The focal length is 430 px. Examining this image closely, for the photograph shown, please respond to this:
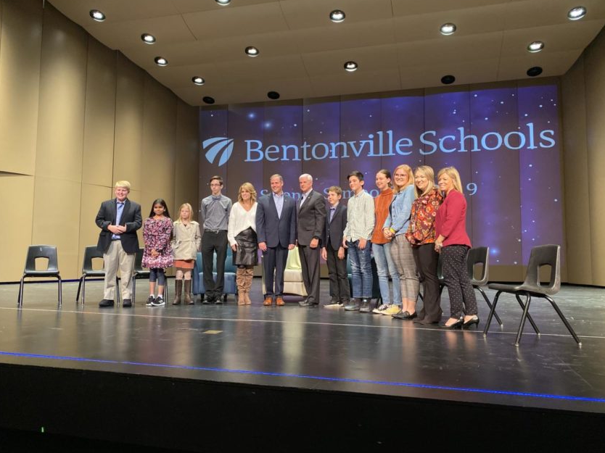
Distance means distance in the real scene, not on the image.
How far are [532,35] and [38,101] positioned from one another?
864cm

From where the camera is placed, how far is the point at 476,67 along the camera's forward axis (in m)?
8.95

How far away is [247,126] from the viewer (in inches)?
432

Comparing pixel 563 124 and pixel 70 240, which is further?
pixel 563 124

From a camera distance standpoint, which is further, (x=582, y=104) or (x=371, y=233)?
(x=582, y=104)

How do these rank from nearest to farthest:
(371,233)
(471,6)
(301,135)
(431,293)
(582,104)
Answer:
(431,293) < (371,233) < (471,6) < (582,104) < (301,135)

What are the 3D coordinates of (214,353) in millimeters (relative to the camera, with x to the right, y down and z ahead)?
(-444, 639, 2185)

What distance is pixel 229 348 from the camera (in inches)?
90.9

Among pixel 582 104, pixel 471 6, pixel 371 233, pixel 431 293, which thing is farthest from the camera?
pixel 582 104

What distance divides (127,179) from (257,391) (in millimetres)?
8275

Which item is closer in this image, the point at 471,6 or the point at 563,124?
the point at 471,6

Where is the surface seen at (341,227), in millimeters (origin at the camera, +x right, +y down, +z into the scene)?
(420, 15, 4695)

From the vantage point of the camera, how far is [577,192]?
28.2 ft

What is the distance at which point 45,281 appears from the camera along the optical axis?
7270mm

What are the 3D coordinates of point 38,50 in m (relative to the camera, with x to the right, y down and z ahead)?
(-4.37, -2.92, 7.11)

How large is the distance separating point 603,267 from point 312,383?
8.05m

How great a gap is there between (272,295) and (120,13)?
18.9 feet

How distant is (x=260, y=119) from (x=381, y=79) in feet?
10.4

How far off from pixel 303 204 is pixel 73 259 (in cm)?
510

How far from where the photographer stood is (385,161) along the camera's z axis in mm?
10069

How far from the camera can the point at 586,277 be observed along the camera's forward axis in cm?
832

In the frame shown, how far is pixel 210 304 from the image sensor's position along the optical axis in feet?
15.6

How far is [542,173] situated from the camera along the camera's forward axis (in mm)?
9227
